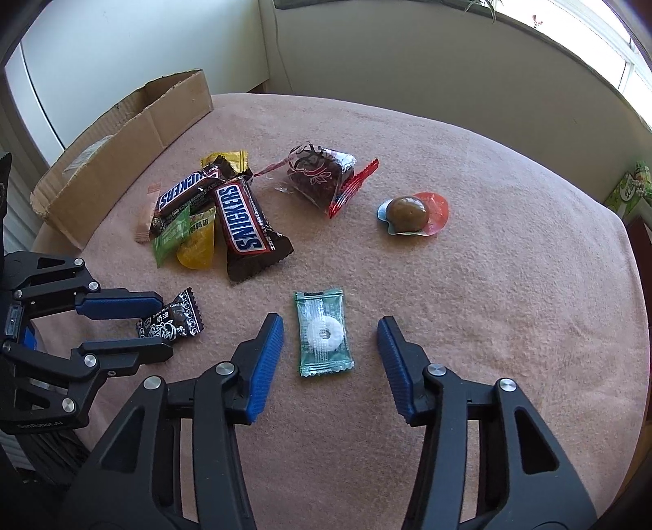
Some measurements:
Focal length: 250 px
- If someone blew on the cardboard box seen at (155,115) from the side facing away from the middle of the photo, which way would it drift in the image, right or left?
= right
- When the wrist drifts left in the image from above the green mint packet seen at (324,345), is it going away from or toward the yellow wrapper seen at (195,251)?
= toward
- If a caption for this image read 'the yellow wrapper is on the right, the green mint packet seen at (324,345) is on the left', would the caption contain an error?
= yes
- If the cardboard box seen at (155,115) were pushed to the left in the image, would it end up nearer the photo's centre?
= no
